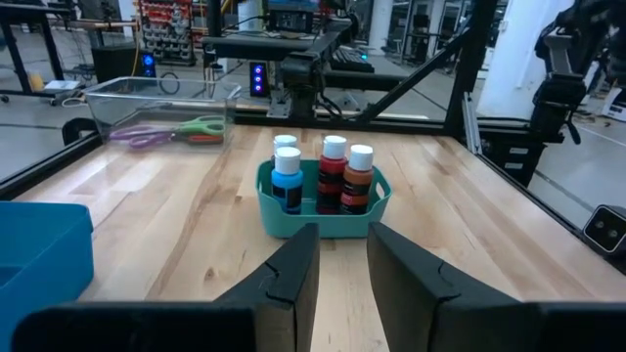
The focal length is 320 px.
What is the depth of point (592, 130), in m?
4.107
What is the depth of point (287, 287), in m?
0.062
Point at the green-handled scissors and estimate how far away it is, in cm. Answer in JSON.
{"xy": [209, 123], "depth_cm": 55.4}
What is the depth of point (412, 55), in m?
4.537
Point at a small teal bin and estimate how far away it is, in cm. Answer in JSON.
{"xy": [46, 253], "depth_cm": 22.7}
